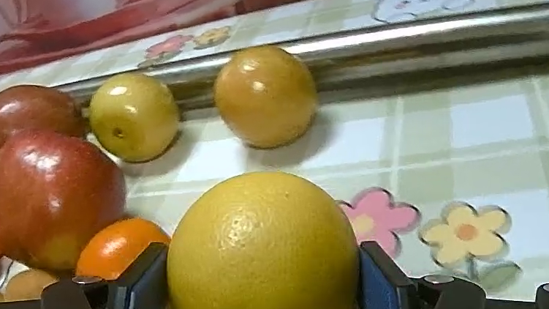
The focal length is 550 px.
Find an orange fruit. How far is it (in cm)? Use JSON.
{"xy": [120, 243], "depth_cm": 18.9}
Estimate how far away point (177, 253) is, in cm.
12.7
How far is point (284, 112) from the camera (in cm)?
24.3
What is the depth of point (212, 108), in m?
0.31
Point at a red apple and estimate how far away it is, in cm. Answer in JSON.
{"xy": [55, 187], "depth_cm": 20.5}
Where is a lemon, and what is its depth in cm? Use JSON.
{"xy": [132, 108], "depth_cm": 27.3}
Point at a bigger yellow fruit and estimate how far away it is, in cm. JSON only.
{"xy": [262, 256], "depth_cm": 11.8}
